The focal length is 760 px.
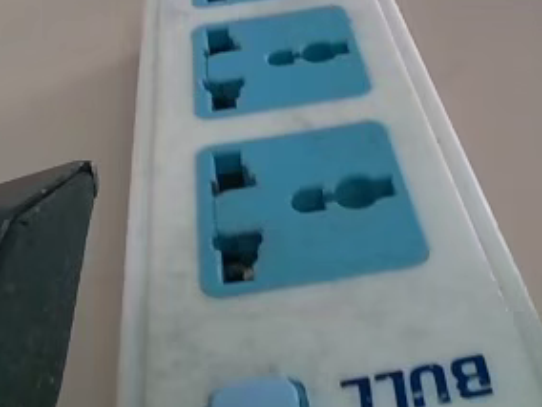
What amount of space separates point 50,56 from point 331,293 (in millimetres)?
133

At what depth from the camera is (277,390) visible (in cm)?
9.3

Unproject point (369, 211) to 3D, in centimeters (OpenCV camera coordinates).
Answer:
(1.5, 0.1, 11.5)

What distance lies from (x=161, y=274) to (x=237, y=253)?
0.012 metres

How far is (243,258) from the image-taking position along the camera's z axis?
0.377 ft

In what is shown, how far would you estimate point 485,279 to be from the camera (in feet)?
0.341

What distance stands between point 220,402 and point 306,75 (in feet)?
0.227

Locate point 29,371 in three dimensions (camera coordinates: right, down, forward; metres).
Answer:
(-0.025, 0.017, 0.080)

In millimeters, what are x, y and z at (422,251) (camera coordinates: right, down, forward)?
(22, 7, 109)

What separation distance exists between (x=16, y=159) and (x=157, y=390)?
100 mm

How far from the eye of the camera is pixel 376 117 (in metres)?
0.129

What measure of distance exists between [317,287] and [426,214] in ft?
0.067

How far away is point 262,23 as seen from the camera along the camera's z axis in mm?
156

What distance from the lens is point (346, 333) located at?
3.96 inches

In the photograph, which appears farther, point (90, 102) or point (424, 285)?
point (90, 102)

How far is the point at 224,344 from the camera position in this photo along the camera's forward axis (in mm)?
101

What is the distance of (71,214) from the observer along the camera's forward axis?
9.3cm

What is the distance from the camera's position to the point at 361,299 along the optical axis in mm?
104

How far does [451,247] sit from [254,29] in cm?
6.9
